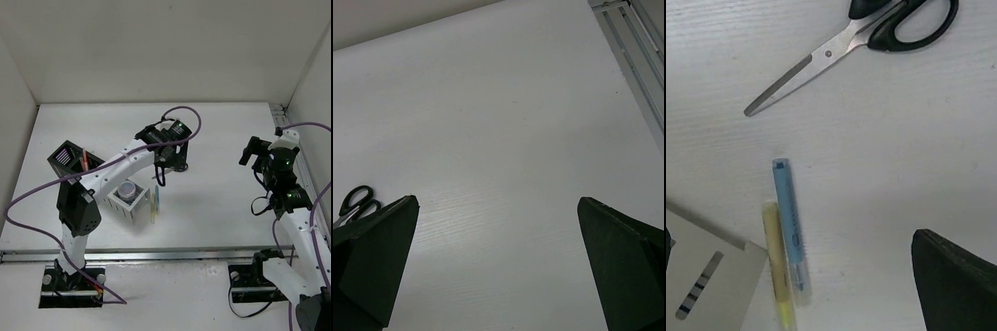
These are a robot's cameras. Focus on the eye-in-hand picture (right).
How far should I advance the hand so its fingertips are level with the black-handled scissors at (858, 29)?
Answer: ~6.6 inches
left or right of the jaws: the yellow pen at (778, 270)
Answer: left
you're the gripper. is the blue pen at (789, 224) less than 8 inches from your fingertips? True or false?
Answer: true
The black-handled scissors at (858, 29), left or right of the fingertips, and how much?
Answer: right: 1.6 inches
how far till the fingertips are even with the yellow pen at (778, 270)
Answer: ~2.7 inches
